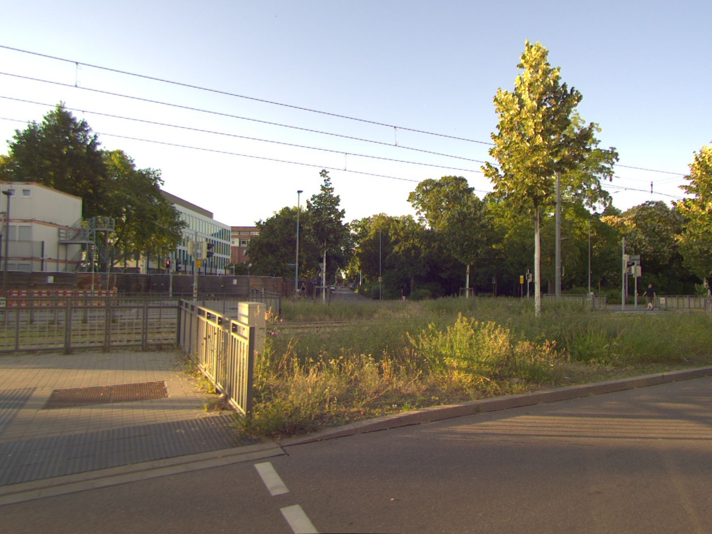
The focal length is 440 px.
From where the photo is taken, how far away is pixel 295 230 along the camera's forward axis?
137 ft

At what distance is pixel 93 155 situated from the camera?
1792 inches

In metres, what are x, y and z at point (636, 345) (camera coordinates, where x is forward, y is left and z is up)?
(7.82, -4.96, -1.34)

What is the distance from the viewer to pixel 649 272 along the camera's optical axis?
5528 centimetres

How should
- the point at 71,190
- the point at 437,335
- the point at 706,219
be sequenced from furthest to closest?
1. the point at 71,190
2. the point at 706,219
3. the point at 437,335

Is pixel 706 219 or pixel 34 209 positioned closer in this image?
pixel 706 219

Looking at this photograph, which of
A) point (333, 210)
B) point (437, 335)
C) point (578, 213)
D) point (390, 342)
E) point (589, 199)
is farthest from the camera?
point (589, 199)

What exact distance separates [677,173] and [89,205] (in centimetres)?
5241

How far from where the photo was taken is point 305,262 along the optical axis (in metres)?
62.6

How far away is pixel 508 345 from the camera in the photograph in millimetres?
6757

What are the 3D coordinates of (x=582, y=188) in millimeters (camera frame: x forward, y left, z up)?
(54441, -27825, 9232)

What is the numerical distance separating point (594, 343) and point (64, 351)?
9.29 meters

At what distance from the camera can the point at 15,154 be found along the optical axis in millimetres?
44826

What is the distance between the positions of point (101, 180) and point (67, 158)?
21.6 ft

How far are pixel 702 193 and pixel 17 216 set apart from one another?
41791 mm

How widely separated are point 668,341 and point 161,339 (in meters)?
10.5

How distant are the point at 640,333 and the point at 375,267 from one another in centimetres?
6164

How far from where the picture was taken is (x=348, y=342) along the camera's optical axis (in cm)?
706

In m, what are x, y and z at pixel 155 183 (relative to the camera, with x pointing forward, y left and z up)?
(58.54, 26.99, 10.75)

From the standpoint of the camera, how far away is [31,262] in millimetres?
33384

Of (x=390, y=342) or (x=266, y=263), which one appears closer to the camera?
(x=390, y=342)

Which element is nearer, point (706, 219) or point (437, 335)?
point (437, 335)

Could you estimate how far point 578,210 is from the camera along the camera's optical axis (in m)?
51.0
